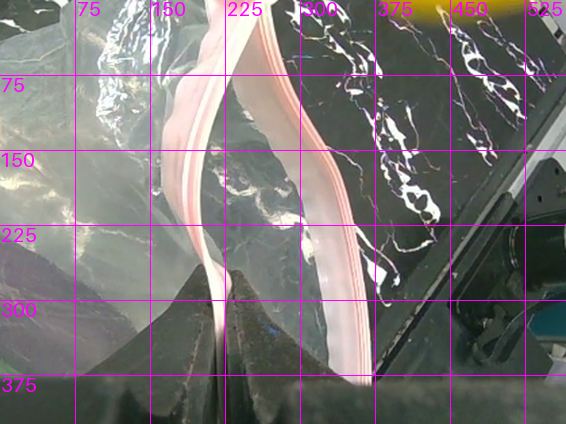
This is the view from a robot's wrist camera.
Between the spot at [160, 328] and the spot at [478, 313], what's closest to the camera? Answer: The spot at [160, 328].
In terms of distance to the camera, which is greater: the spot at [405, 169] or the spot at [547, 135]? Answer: The spot at [547, 135].
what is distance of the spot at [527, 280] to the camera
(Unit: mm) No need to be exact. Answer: 493 millimetres.
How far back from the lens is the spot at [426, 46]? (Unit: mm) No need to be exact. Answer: 525 millimetres.
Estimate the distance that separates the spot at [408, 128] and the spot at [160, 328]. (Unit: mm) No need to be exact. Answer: 426 millimetres.
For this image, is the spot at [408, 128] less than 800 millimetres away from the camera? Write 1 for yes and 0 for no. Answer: 1
